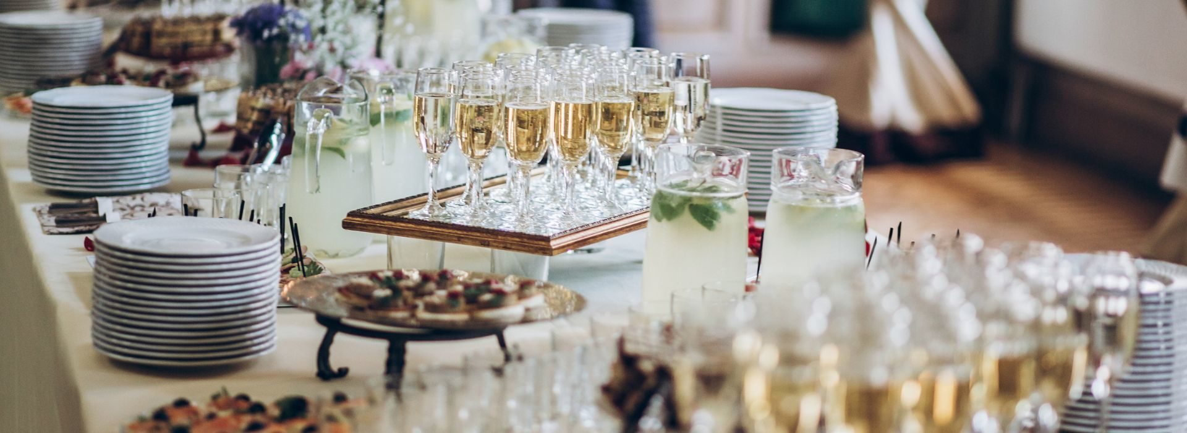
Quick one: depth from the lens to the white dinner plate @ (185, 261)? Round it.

around 233 centimeters

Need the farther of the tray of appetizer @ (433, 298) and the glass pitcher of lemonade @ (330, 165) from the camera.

the glass pitcher of lemonade

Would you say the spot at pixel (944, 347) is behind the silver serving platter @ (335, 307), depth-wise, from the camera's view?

no

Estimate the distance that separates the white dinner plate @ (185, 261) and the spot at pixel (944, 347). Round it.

around 94 centimeters

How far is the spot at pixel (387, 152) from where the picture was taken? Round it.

around 311 centimeters

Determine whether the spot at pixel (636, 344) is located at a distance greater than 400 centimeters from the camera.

no

